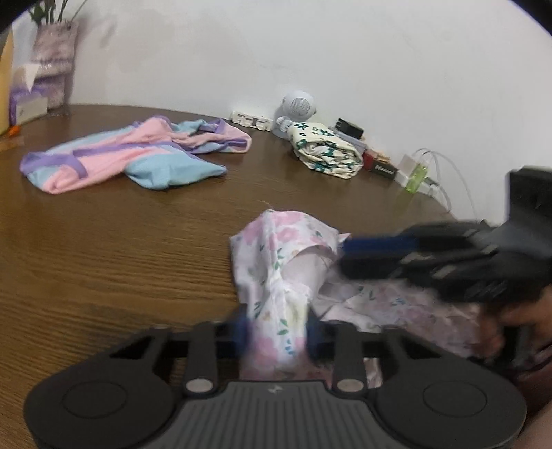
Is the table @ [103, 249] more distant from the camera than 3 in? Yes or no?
Yes

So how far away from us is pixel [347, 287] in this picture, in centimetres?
Maybe 17.3 cm.

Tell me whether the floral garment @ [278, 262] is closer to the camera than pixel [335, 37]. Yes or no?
Yes

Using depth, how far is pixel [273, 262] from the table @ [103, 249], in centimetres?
Best guess: 13.8 cm.

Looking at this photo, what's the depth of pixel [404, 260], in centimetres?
Roughly 14.3 cm from the viewpoint.

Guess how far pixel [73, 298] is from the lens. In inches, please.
Approximately 5.1 in.

